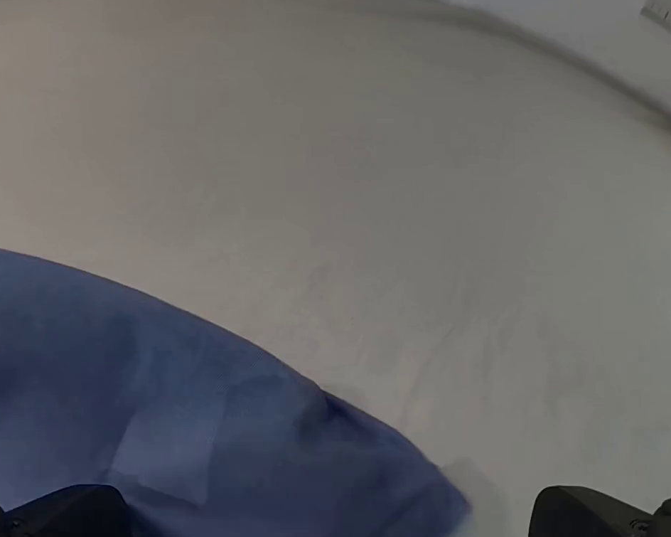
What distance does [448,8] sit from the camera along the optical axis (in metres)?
0.712

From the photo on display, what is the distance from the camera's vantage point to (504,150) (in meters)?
0.329

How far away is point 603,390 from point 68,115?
405mm

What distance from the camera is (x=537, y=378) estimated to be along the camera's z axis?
182 mm

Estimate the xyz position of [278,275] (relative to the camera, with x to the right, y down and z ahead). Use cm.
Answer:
(-2.7, 0.3, 19.2)

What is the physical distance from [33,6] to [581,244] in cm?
83.6

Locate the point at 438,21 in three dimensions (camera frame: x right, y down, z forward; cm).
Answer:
(17.6, -43.0, 60.6)

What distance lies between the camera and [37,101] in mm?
264

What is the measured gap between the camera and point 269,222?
214 millimetres

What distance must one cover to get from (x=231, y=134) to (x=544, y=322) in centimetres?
23.2

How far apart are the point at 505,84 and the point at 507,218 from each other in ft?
0.962

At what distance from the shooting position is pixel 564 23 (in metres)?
0.774

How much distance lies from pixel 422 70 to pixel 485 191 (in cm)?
21.6

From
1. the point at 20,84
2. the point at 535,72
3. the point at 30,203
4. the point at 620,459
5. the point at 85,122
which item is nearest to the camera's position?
the point at 620,459

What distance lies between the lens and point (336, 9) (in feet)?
1.731

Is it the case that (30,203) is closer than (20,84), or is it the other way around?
(30,203)

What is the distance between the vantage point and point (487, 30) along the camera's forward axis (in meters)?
0.654

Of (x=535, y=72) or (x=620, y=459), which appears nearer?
(x=620, y=459)

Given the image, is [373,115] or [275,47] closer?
[373,115]

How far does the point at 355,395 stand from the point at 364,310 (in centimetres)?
4.4

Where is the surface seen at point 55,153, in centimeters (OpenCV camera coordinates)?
(-18.8, -8.2, 22.4)

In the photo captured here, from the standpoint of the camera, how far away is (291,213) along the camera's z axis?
0.222 m

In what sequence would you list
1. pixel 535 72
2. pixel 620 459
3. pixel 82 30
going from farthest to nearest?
pixel 535 72
pixel 82 30
pixel 620 459
